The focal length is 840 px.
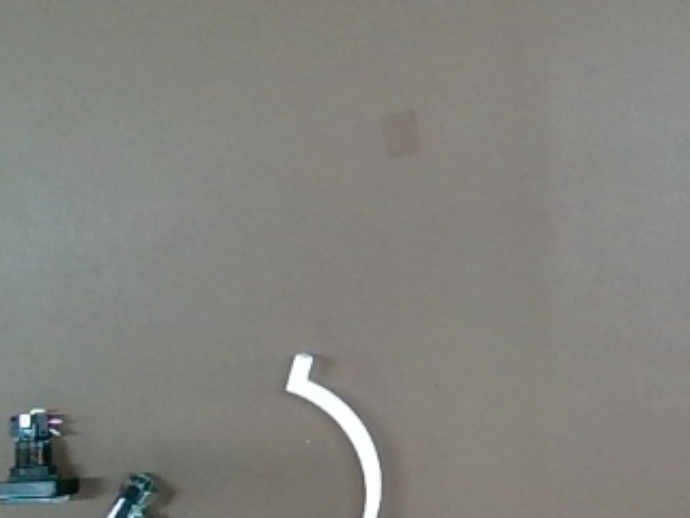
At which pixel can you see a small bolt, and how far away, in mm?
(130, 516), 609 mm

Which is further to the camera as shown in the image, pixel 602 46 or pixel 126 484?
pixel 126 484

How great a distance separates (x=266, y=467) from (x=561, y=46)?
0.36 m

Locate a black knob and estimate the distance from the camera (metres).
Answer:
(37, 458), 0.625 metres

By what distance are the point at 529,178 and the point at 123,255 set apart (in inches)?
11.46

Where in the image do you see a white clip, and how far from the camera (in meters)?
(371,478), 0.582 meters

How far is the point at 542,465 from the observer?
56.9 cm

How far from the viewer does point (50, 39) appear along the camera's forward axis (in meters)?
0.64

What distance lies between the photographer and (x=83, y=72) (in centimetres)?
63.6

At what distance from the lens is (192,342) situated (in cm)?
61.7

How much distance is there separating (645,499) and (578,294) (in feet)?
0.51

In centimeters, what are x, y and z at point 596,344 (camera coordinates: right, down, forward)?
(17.5, 5.8, 56.4)

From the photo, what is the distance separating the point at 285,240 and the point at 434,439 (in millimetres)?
175

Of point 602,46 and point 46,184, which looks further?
point 46,184

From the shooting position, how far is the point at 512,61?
22.89 inches

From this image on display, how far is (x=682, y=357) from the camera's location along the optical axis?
0.55 metres

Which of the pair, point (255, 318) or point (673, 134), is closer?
point (673, 134)

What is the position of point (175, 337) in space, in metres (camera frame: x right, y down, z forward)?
(-0.119, 0.058, 0.620)

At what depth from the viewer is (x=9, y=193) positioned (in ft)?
2.11

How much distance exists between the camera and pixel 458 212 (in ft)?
1.92
